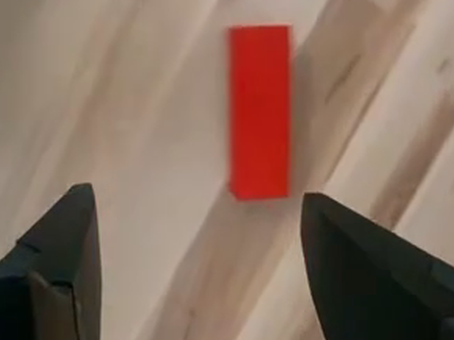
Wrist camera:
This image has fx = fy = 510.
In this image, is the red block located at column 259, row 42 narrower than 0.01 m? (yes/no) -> No.
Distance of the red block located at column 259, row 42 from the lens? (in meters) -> The range from the camera to the red block located at column 259, row 42 is 0.219 m.
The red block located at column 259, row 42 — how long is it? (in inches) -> The real-world length of the red block located at column 259, row 42 comes to approximately 3.0 in.
